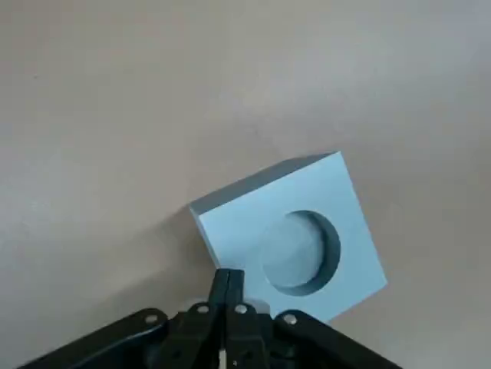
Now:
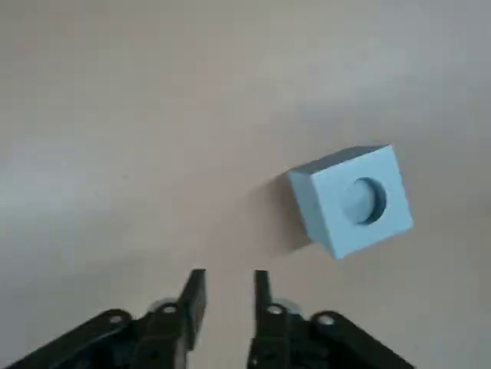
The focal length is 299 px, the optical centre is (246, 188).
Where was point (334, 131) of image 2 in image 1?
[257, 137]
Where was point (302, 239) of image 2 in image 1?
hidden
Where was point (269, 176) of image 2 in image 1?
[158, 214]
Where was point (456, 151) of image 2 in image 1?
[433, 154]
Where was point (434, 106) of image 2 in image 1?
[398, 93]
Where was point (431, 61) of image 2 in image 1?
[388, 29]
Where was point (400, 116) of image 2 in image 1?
[353, 109]
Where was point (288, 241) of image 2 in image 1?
hidden
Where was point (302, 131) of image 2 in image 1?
[206, 138]
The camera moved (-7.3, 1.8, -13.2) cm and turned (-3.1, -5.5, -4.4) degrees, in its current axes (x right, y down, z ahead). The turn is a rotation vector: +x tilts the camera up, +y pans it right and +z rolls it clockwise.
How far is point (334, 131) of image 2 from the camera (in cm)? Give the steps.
Match in image 1: (257, 137)
Lens distortion: small
With the camera's turn undone = (257, 137) rotated by (3.1, 5.5, 4.4) degrees = (291, 122)
Disparity in x = 291 - 334 = -43 px
Pixels from centre = 291 - 246 = 45 px
Depth = (focal length · move right - pixels from centre · move ahead) / disparity = (299 · (-7.3) - 45 · (-13.2)) / (-43) = (-2182.7 - (-594)) / (-43) = -1588.7 / (-43) = 36.9 cm
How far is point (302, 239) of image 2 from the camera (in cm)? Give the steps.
Match in image 1: hidden, so can't triangulate
Depth ≈ 37.8 cm
